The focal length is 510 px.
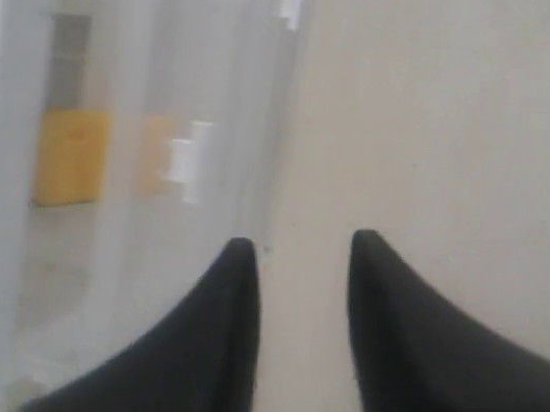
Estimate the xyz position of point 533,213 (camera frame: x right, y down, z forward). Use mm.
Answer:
(156, 5, 306)

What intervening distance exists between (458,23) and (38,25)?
253 millimetres

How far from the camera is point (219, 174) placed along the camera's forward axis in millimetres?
306

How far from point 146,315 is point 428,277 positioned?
53mm

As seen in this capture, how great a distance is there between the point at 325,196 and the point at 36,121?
0.743 ft

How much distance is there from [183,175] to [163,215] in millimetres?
26

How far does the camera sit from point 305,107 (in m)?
0.355

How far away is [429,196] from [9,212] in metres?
0.248

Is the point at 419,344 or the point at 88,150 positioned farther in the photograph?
the point at 88,150

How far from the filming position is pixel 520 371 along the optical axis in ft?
0.222

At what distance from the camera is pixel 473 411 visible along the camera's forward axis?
0.073m

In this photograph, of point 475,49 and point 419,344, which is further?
point 475,49

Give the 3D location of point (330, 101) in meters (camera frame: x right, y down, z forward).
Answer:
(0.038, -0.072, 0.347)

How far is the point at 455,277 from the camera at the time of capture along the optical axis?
0.327 m

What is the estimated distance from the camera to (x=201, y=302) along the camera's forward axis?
0.331 feet

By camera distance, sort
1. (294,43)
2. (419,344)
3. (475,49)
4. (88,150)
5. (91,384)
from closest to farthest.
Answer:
(91,384) → (419,344) → (88,150) → (475,49) → (294,43)

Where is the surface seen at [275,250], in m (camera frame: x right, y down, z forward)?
(0.000, 0.032, 0.373)

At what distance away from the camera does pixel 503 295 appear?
317 mm

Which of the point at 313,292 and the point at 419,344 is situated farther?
the point at 313,292

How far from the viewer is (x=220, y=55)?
0.918ft

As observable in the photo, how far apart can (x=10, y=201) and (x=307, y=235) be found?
232 mm

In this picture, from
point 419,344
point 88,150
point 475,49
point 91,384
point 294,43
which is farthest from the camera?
point 294,43

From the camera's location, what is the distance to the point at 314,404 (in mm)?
372
